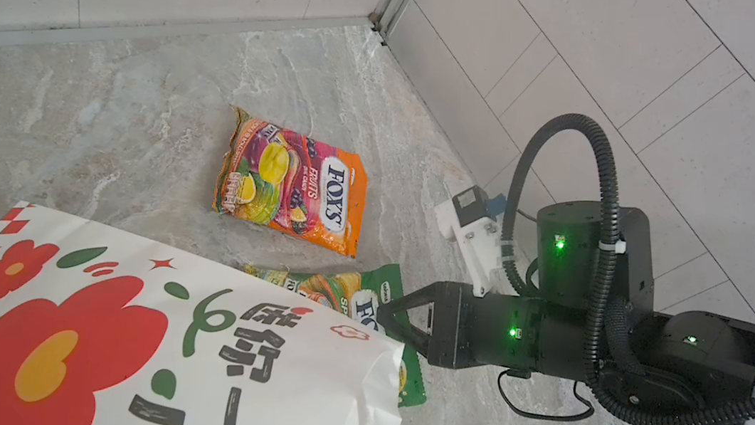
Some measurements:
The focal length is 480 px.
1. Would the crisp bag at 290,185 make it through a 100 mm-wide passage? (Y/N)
N
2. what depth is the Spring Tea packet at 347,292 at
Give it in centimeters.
51.8
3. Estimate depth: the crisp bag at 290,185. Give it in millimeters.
539
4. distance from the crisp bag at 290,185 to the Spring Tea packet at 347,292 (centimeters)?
13.0
